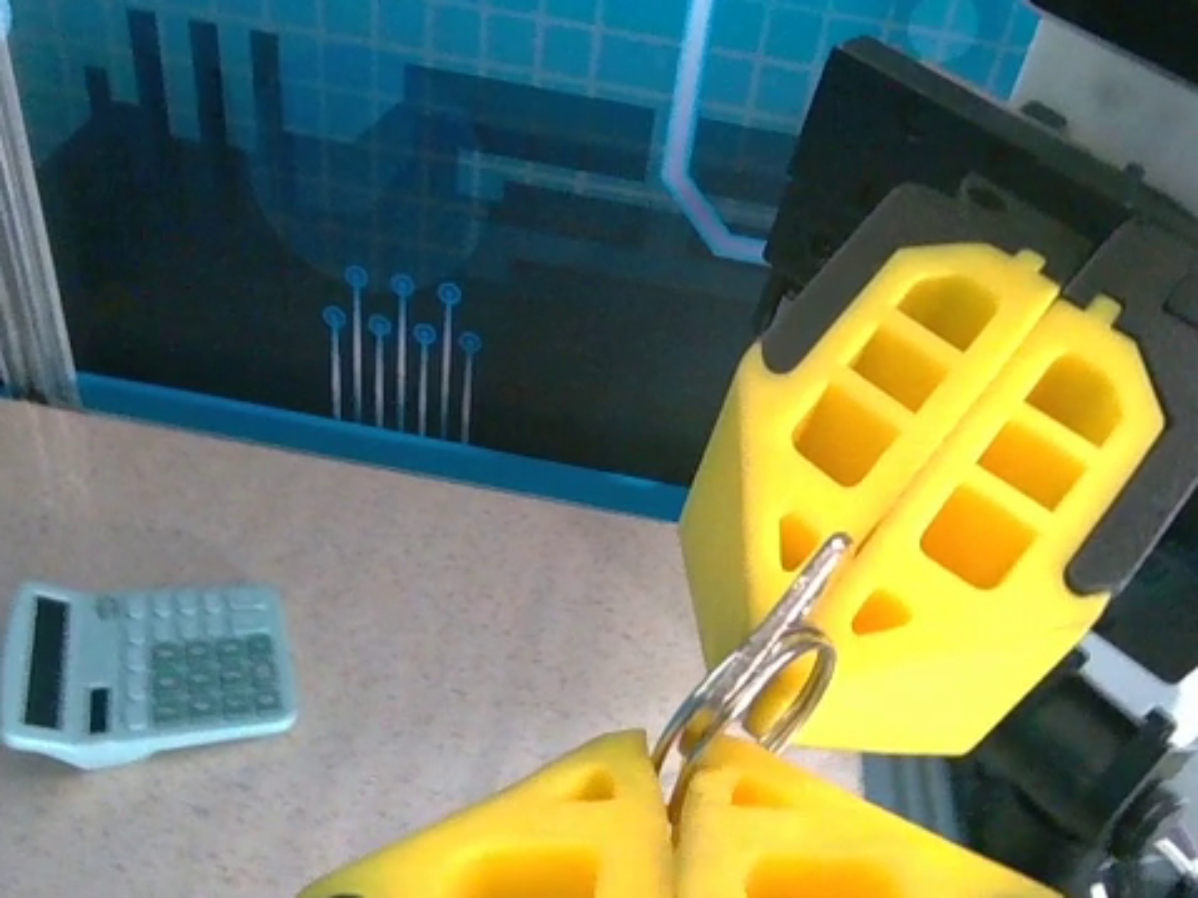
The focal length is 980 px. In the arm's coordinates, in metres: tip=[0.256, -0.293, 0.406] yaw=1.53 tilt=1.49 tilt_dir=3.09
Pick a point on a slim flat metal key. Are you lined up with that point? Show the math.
Slim flat metal key: pixel (818, 583)
Where the gripper would land if it went straight down: below the picture
Offset right in the picture ≈ 0.013 m
Offset up in the picture ≈ 0.018 m
Picture right, in the arm's axes = (cos(yaw), sin(yaw)) = (cos(1.53), sin(1.53)) = (0.041, 0.999)
Picture up, in the arm's axes = (-sin(yaw), cos(yaw)) = (-0.999, 0.041)
Move = offset right × picture right + offset up × picture up = 0.013 × (0.041, 0.999) + 0.018 × (-0.999, 0.041) = (-0.017, 0.014) m
Target = tip + move = (0.256, -0.293) + (-0.017, 0.014) = (0.239, -0.279) m
Length of the move = √((-0.017)² + 0.014²) = 0.022 m
Lined up (within 0.02 m)? 0.022 ≥ 0.02, so no
